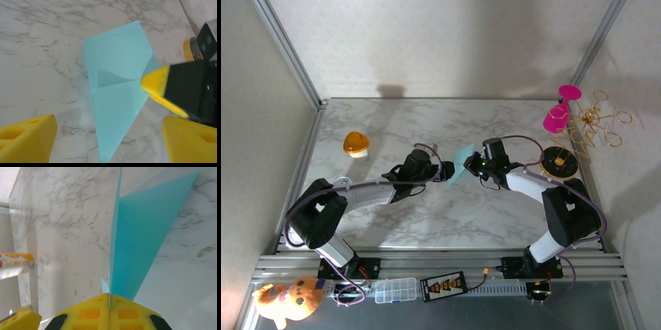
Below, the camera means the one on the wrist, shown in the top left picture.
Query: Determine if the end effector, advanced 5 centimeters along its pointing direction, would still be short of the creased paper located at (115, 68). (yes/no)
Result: yes
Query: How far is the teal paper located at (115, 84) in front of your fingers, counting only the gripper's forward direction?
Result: 8.1 centimeters
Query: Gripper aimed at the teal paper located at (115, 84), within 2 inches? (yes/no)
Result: yes
